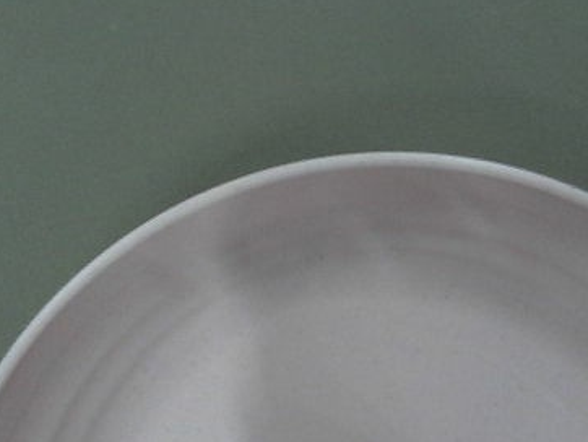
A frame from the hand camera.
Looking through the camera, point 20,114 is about 7.5 inches away.
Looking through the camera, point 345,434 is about 7.1 inches away.
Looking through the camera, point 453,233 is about 6.8 inches away.
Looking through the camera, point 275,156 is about 7.4 inches away.
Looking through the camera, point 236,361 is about 7.1 inches away.
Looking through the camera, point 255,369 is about 7.1 inches away.
